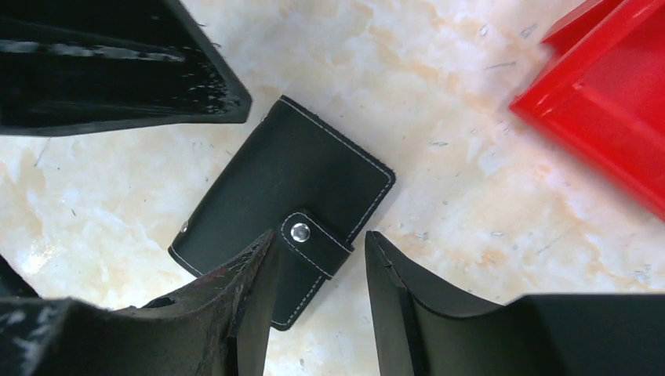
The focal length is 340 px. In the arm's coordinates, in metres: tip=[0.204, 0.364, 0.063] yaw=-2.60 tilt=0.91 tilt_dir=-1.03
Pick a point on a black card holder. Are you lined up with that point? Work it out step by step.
Black card holder: pixel (303, 186)
Going straight down, the gripper lands at: (324, 232)
Gap right in the picture ≈ -0.011 m
Gap up in the picture ≈ 0.024 m
Picture right, in the arm's axes = (cos(yaw), sin(yaw)) = (cos(-2.60), sin(-2.60)) = (-0.857, -0.516)
Picture up, in the arm's axes = (-sin(yaw), cos(yaw)) = (0.516, -0.857)
Move = gap right · picture right + gap up · picture up = -0.011 · (-0.857, -0.516) + 0.024 · (0.516, -0.857) = (0.022, -0.015) m
Target = tip + move = (0.204, 0.364) + (0.022, -0.015) = (0.226, 0.349) m
Length of the move = √(0.022² + (-0.015)²) = 0.027 m
Lined up (within 0.02 m)? 0.027 ≥ 0.02, so no
